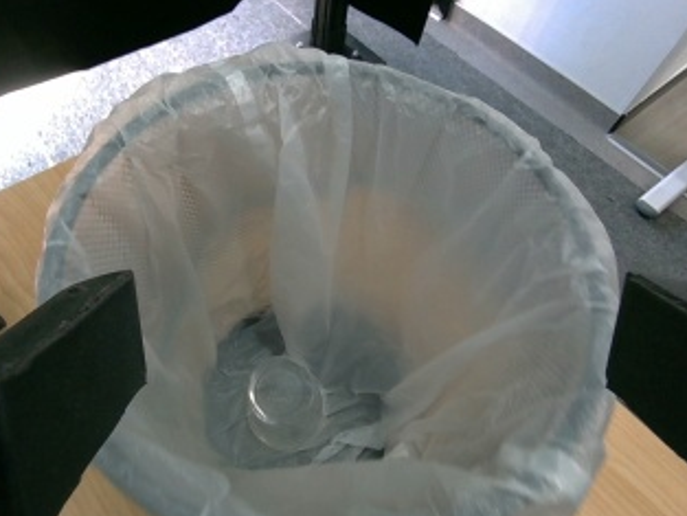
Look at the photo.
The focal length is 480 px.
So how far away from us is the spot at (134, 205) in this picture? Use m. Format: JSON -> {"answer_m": 0.23}
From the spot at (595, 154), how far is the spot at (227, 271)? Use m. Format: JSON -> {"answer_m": 1.55}
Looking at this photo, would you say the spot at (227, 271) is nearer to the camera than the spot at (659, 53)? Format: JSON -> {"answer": true}
